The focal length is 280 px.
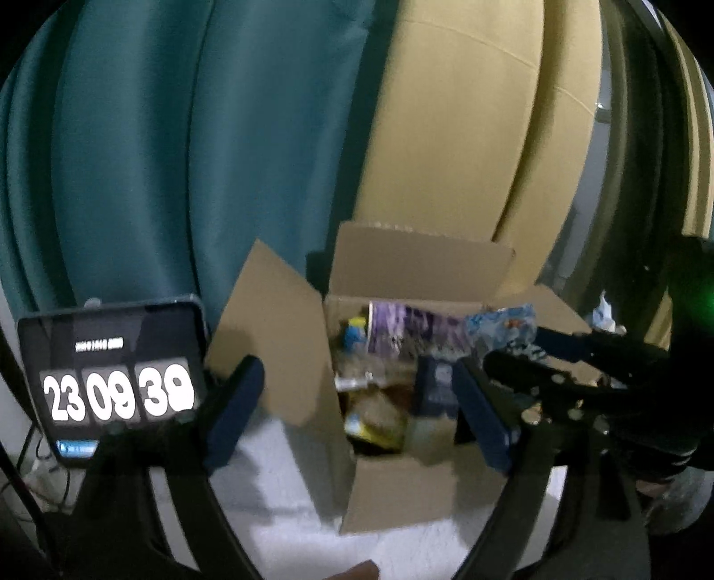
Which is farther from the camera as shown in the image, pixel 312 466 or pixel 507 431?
pixel 312 466

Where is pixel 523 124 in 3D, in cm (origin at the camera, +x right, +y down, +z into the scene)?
(20.5, -20.0, 24.2)

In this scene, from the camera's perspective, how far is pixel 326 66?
226 millimetres

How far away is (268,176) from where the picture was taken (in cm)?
25.5

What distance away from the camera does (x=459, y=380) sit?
0.346 ft

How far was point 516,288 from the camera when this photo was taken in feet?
1.332

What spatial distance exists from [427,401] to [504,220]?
0.878 feet

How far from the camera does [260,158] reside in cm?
23.3

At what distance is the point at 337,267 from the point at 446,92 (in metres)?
0.246

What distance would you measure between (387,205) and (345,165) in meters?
0.077

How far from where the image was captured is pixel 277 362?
18.1 centimetres

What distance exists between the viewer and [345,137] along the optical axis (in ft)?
0.976

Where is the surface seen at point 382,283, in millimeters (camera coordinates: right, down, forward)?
(37, -7, 365)

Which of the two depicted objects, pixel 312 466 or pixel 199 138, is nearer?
pixel 199 138

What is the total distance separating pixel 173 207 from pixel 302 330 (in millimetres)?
179

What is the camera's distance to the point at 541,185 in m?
0.291

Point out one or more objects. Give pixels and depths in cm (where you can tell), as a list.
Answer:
- open cardboard box [393,486]: 16.8 cm
- teal curtain [201,156]: 18.6 cm
- tablet [112,379]
- tan panel [469,134]: 25.5 cm

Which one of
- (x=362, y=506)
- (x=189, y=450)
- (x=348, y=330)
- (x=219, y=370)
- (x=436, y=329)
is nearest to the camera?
(x=189, y=450)
